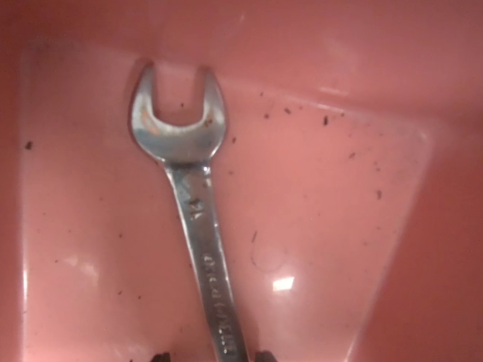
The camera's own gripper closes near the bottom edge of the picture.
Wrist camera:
Prompt: how far left right up down to get on the small silver wrench at pixel (203,238)
(A) left by 0.5 cm, down by 4.3 cm
(B) left by 0.5 cm, up by 4.3 cm
Response: (B)

Prompt: Looking at this photo, what's the depth of the small silver wrench at pixel (203,238)?
(A) 3.2 cm
(B) 8.4 cm
(C) 13.7 cm
(D) 5.2 cm
Response: (B)

